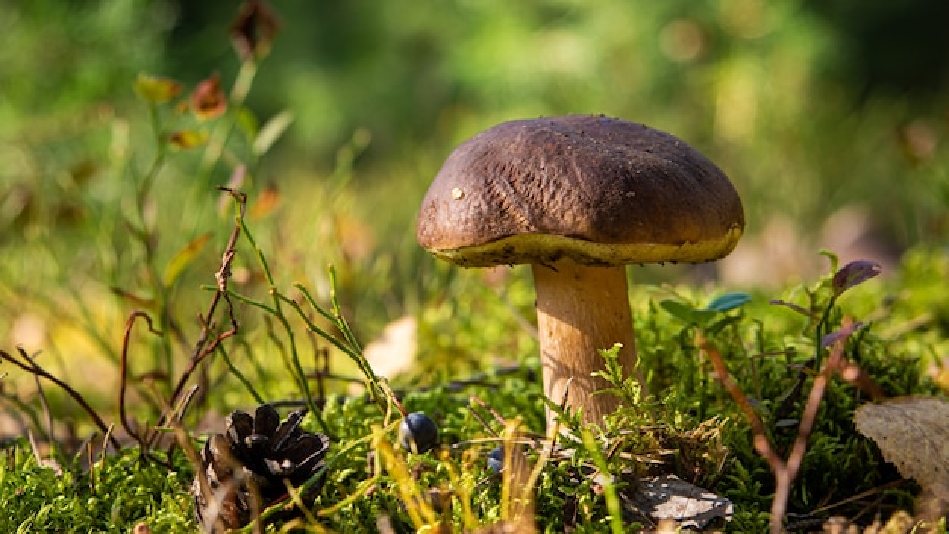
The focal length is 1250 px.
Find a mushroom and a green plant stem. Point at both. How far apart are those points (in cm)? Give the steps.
Mushroom: pixel (578, 228), depth: about 27.4 cm
Green plant stem: pixel (285, 326), depth: about 29.8 cm
Gap in the image plane: about 7.2 cm
Depth gap = 29.8 - 27.4 = 2.4 cm
Straight-line distance = sqrt(gap in the image plane^2 + depth gap^2) = sqrt(7.2^2 + 2.4^2) = 7.6 cm
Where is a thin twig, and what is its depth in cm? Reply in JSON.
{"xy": [216, 299], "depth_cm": 29.4}
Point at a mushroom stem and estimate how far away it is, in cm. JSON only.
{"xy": [582, 332], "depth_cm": 31.2}
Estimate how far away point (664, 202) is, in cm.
27.9
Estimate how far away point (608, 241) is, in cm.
27.5
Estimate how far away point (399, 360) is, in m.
0.413
